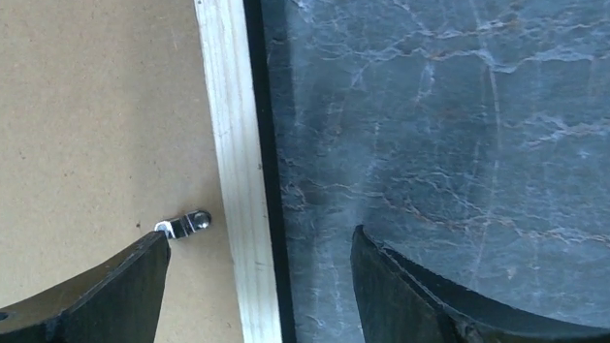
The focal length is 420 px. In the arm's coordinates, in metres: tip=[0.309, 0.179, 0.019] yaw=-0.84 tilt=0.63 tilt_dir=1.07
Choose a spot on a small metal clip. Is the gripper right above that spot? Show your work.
Small metal clip: at (180, 227)
Spot straight below the gripper: (258, 238)
Error right in the picture ≈ -0.030 m
Error up in the picture ≈ 0.001 m
Picture right, in the arm's axes = (cos(yaw), sin(yaw)) = (cos(-0.84), sin(-0.84)) = (0.667, -0.745)
Picture up, in the arm's axes = (-sin(yaw), cos(yaw)) = (0.745, 0.667)
Move = error right × picture right + error up × picture up = -0.030 × (0.667, -0.745) + 0.001 × (0.745, 0.667) = (-0.019, 0.023) m
New position = tip + move = (0.309, 0.179) + (-0.019, 0.023) = (0.290, 0.202) m
Length of the move = √((-0.019)² + 0.023²) = 0.030 m
Lined up (within 0.02 m)? 0.030 ≥ 0.02, so no
